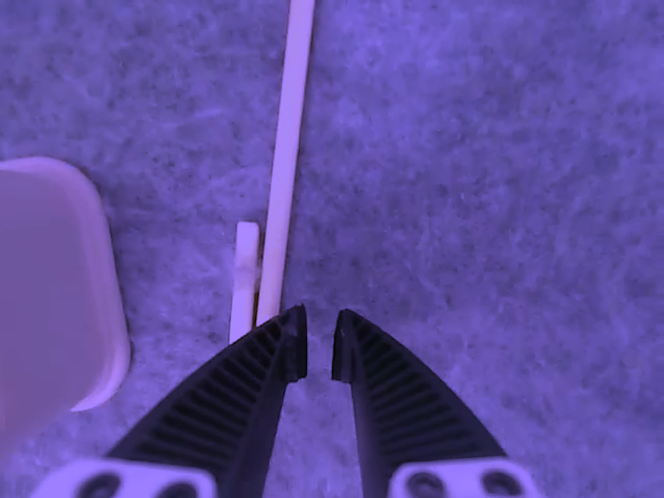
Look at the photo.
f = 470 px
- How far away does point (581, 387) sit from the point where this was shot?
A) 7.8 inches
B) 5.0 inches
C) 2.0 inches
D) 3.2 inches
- B
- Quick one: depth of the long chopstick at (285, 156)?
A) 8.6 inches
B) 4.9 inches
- B
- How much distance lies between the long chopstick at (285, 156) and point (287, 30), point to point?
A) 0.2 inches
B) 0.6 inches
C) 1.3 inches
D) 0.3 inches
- C
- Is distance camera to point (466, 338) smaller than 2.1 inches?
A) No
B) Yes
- A
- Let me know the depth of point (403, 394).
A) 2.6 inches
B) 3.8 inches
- B
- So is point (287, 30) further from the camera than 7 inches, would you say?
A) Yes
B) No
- B
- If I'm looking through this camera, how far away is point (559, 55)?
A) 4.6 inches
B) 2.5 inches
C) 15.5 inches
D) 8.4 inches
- A
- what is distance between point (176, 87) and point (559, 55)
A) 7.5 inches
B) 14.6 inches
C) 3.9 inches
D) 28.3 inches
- C
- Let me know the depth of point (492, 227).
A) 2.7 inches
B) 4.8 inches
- B
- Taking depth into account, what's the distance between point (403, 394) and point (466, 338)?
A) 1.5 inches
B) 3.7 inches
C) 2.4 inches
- A
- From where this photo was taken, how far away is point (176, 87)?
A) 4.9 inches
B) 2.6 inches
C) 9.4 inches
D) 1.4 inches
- A
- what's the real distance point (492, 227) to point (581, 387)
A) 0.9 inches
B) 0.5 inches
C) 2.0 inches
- C
